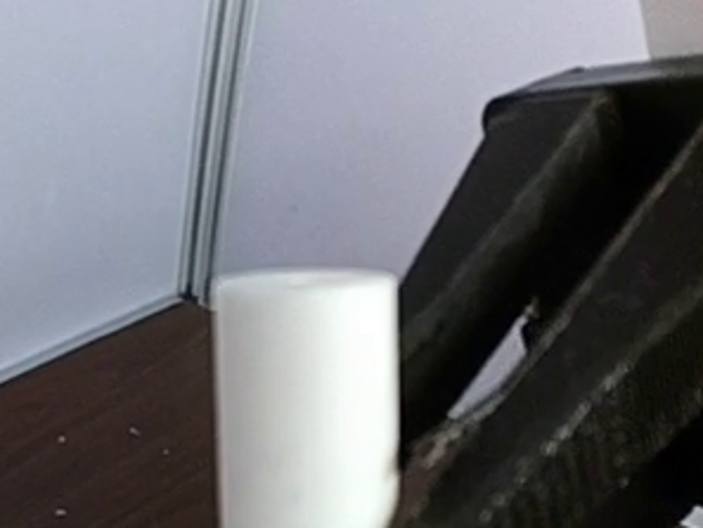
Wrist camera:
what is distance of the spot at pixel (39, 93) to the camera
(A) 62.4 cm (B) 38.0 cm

A

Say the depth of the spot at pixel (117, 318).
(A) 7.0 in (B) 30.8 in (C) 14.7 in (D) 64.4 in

B

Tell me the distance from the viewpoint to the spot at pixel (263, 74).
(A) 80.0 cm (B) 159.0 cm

A

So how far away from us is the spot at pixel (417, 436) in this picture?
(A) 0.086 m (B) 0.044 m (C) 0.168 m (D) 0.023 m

A

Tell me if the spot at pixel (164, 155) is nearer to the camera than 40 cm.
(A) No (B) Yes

A

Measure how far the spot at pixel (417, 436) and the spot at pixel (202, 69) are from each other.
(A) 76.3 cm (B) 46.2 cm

A

